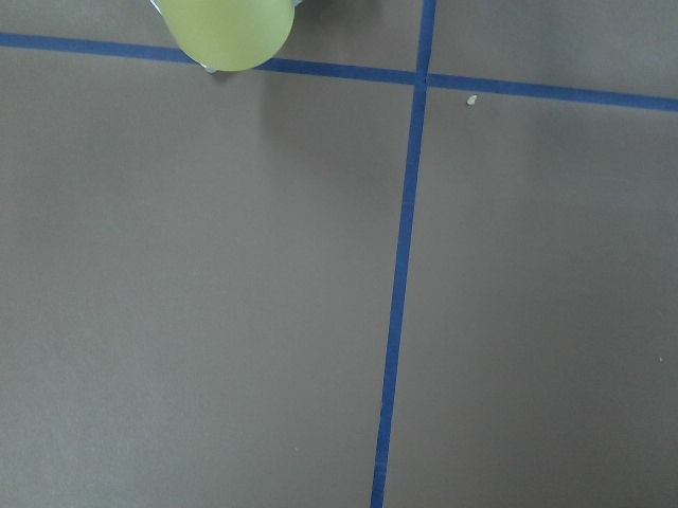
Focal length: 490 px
The spot at 119,38 appears at a camera distance of 360 mm.
The spot at 580,251 appears at a camera distance of 377 mm.
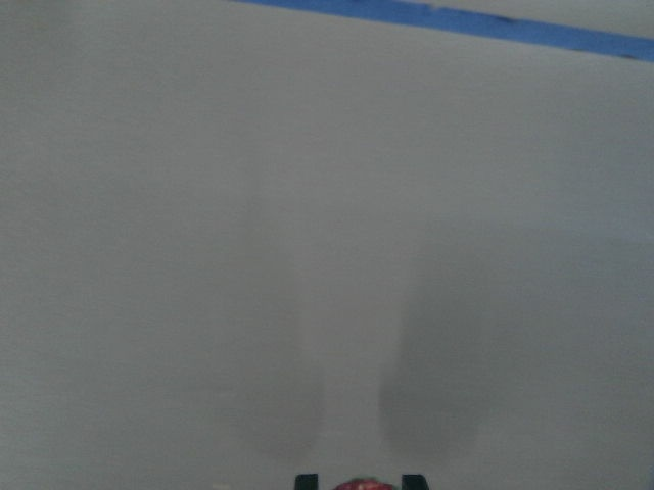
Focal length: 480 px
The spot at 543,376 appears at a camera distance of 192 mm.
The spot at 278,266 appears at a camera distance of 184 mm.
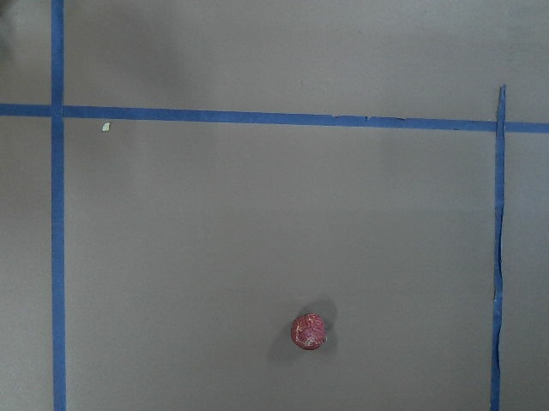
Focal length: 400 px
The spot at 285,32 appears at a camera distance of 350 mm.
The spot at 171,230 appears at a camera distance of 341 mm.
